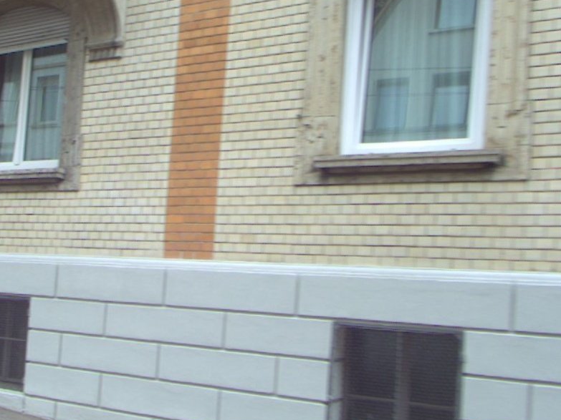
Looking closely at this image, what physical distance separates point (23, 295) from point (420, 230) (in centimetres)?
377

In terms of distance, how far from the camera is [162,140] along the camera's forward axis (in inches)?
254

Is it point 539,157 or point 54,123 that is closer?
point 539,157

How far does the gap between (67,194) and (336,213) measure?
2.68 m

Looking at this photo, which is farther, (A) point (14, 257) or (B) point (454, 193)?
(A) point (14, 257)

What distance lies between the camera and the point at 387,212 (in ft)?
18.5

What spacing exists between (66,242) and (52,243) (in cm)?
19

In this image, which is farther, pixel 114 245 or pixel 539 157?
pixel 114 245

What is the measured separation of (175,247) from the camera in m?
6.22

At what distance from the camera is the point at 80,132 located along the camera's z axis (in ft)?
22.3

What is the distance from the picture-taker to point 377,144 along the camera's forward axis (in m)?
6.39

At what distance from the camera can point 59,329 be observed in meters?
6.44

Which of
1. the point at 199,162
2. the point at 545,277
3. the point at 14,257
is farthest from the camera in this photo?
the point at 14,257

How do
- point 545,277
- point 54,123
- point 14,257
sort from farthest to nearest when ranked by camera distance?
point 54,123
point 14,257
point 545,277

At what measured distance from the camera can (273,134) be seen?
19.8 feet

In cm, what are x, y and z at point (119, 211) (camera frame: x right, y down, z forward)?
(-151, 0, 652)

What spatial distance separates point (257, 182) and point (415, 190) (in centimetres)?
126

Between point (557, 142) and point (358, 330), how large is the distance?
1834mm

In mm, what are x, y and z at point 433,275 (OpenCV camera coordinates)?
(1079, 470, 5379)

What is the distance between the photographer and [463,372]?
205 inches

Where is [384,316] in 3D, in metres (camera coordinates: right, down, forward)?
(0.75, 0.76, 5.40)

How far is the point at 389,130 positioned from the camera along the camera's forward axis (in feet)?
21.0

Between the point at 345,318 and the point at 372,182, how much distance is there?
102 centimetres
